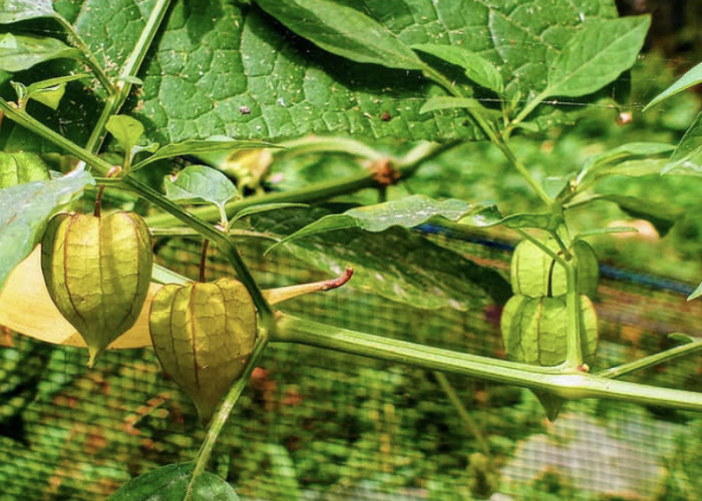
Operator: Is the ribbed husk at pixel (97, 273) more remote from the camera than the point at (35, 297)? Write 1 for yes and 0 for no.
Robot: 0
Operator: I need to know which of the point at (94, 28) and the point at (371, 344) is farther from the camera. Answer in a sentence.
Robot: Between the point at (94, 28) and the point at (371, 344), the greater distance from the camera belongs to the point at (94, 28).
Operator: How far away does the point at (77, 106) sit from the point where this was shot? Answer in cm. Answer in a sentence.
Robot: Seen from the camera, the point at (77, 106) lies at a depth of 42.5 centimeters.
